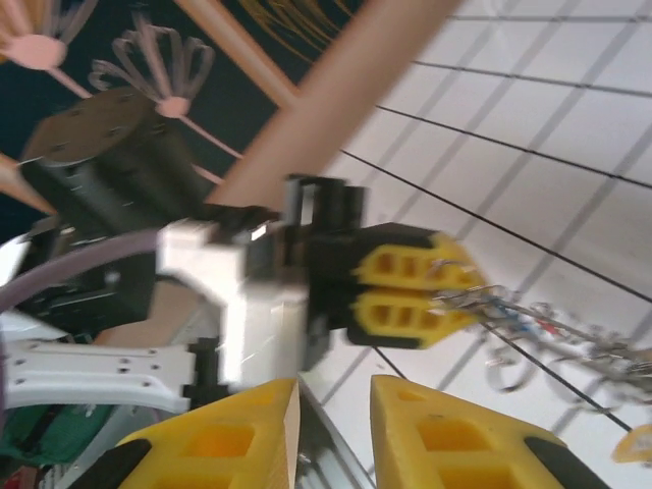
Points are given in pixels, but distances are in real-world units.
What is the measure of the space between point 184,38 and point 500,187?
0.48m

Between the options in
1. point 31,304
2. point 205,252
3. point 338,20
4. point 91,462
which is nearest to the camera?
point 205,252

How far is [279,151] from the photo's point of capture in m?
0.71

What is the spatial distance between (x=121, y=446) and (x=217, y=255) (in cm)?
8.1

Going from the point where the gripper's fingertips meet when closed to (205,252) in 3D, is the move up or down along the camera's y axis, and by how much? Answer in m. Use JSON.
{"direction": "up", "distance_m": 0.033}

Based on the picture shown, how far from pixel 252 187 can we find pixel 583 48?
524 mm

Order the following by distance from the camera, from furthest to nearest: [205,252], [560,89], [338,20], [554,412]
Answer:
1. [338,20]
2. [560,89]
3. [554,412]
4. [205,252]

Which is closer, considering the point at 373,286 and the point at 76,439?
the point at 373,286

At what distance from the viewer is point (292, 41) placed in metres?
0.65

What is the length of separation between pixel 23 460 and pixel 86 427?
4.38 inches

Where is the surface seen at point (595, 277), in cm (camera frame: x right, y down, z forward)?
(25.3, 2.7, 37.4)

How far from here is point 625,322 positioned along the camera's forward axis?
0.34 meters

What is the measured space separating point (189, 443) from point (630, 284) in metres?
0.41

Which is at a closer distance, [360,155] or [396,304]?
[396,304]

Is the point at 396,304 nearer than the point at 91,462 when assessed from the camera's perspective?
Yes

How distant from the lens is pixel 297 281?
14.0cm

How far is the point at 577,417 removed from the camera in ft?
1.09

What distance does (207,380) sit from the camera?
0.42 meters

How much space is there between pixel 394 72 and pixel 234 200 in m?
0.37

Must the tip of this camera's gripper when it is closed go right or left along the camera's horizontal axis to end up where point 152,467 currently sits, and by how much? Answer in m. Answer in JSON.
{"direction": "left", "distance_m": 0.027}

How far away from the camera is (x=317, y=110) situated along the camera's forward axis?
71.3 centimetres

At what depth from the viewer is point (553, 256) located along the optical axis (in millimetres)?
406

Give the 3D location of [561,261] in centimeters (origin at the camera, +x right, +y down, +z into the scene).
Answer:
(23.6, 1.3, 39.9)

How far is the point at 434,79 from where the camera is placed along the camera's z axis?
651mm

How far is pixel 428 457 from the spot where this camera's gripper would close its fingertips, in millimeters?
38

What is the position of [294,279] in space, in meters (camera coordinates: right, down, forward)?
(-0.011, 0.011, 0.140)

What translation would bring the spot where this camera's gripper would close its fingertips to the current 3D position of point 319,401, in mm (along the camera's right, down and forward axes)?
(-10, 155, 403)
